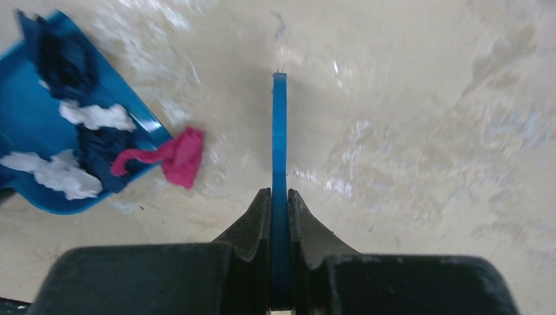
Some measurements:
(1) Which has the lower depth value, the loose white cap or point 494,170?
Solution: no loose white cap in this image
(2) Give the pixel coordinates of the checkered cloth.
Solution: not visible
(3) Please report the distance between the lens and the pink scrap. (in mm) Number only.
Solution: 223
